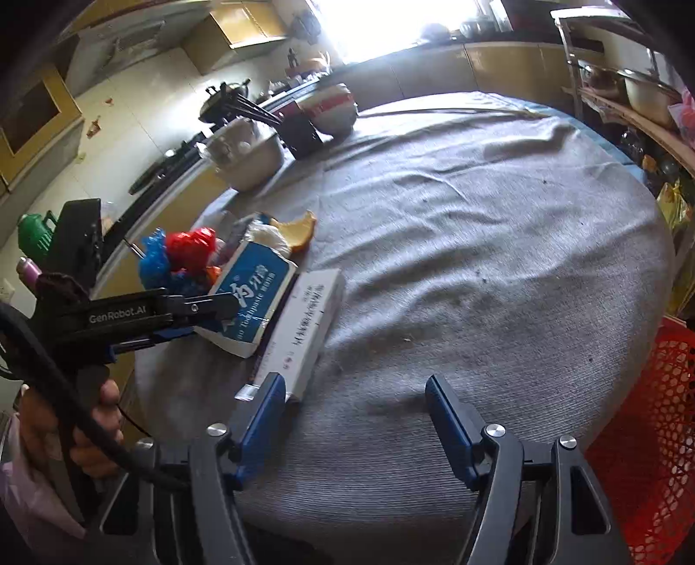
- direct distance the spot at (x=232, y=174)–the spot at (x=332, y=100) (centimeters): 27.1
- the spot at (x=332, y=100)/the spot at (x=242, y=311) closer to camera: spot at (x=242, y=311)
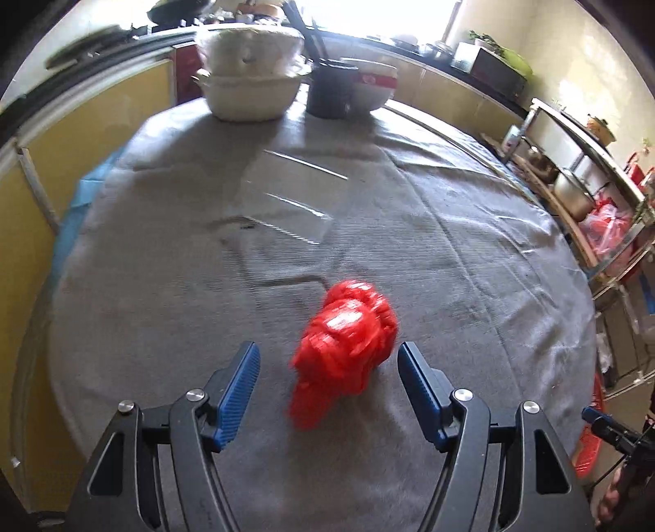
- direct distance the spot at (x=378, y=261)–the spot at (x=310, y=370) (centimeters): 12.5
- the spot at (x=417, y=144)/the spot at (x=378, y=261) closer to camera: spot at (x=378, y=261)
